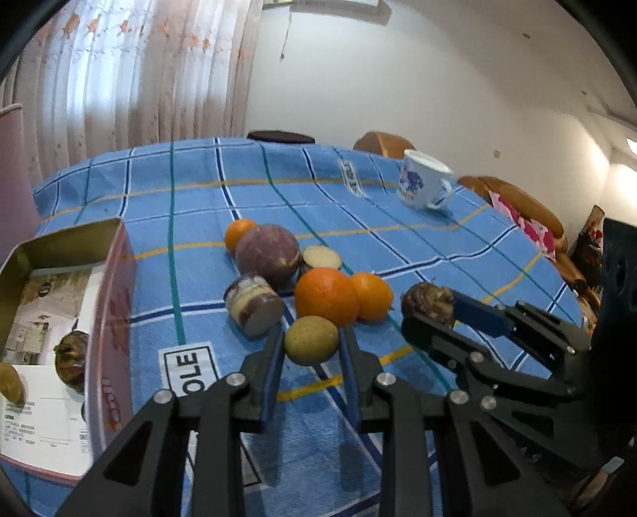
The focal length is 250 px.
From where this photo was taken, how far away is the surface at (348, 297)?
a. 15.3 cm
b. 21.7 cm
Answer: a. 15.3 cm
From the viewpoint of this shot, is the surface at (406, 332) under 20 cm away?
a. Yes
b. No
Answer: a. Yes
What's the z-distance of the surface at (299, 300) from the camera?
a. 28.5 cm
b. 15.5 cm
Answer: b. 15.5 cm
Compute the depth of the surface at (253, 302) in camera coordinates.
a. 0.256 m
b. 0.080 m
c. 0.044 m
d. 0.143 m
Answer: d. 0.143 m
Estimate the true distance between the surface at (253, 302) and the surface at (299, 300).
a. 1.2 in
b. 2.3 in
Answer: a. 1.2 in
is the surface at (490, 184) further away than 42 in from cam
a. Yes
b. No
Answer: a. Yes
